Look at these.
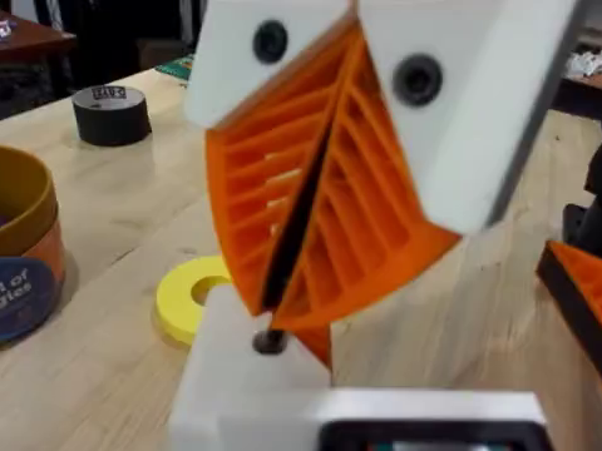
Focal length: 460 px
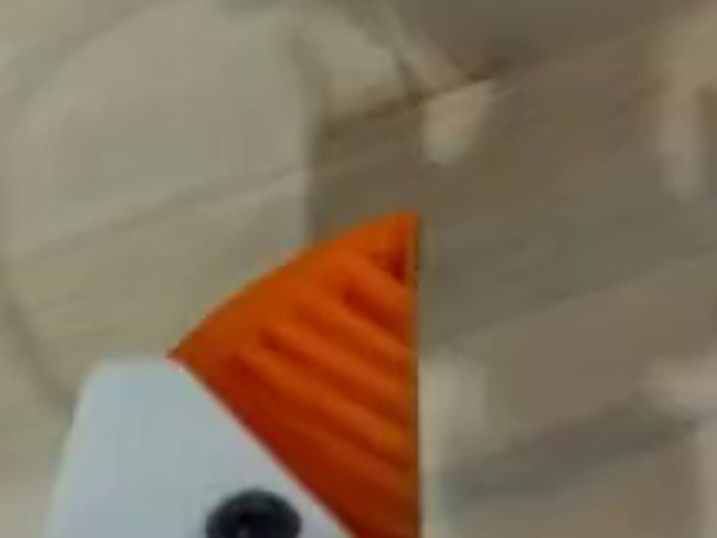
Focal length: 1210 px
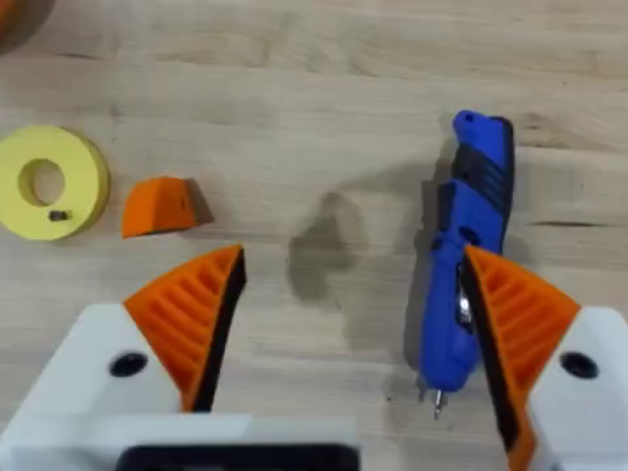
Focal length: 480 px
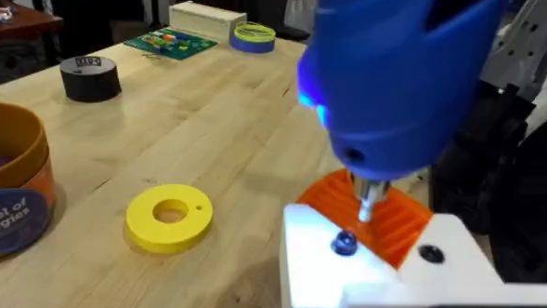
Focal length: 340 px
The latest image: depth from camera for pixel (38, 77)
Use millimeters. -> 605mm
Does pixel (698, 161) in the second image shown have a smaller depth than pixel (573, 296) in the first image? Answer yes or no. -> no
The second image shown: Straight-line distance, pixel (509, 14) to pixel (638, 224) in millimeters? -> 96mm
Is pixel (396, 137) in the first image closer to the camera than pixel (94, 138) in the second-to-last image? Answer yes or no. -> yes
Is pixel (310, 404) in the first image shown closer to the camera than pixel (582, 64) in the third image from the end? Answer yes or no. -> yes
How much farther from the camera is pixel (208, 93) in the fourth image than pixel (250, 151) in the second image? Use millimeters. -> 168mm
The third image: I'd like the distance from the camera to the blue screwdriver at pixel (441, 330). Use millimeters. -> 341mm
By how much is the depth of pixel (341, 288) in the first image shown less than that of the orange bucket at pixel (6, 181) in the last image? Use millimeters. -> 128mm
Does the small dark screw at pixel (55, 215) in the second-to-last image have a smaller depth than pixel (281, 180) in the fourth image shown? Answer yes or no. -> yes
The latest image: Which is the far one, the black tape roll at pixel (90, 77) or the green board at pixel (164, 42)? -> the green board
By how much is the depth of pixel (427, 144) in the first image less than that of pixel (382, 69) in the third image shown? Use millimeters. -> 262mm
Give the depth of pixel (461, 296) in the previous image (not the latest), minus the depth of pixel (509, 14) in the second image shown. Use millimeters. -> -132mm
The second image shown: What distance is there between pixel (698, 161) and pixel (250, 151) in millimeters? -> 175mm
